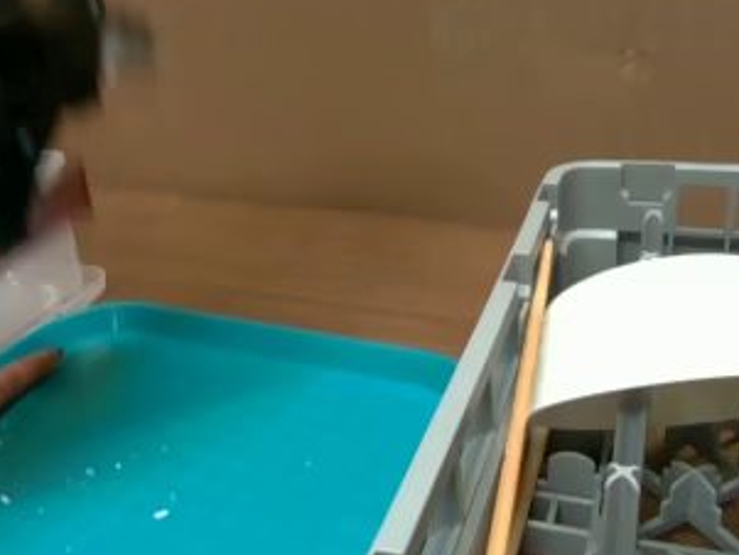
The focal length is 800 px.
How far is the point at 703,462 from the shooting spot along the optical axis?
1.125ft

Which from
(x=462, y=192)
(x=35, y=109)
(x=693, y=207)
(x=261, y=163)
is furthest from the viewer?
(x=261, y=163)

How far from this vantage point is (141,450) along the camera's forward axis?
16.33 inches

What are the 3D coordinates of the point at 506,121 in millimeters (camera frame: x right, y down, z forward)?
(107, -119, 617)

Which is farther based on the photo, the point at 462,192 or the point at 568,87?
the point at 462,192

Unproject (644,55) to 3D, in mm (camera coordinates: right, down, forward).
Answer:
(191, -154, 552)

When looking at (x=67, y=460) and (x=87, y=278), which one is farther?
(x=87, y=278)

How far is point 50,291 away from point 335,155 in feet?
0.86

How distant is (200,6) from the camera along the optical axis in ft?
2.29

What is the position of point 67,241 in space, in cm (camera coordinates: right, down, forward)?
(-21.0, -2.4, 57.2)

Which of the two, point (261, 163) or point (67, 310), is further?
point (261, 163)

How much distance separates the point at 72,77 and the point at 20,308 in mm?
229

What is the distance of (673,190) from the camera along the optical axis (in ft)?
1.46

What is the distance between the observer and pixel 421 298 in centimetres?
54.9

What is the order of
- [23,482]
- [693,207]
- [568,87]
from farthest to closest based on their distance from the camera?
[568,87], [693,207], [23,482]

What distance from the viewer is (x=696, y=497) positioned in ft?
1.02

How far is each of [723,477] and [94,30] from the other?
337 millimetres

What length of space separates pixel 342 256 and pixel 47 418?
0.825ft

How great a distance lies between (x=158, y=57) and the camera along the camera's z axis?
2.435 ft

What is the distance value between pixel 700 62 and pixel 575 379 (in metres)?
0.36

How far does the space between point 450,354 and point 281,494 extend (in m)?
0.15

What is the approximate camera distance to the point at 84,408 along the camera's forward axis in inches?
17.97

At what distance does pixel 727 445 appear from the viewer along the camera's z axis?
350mm
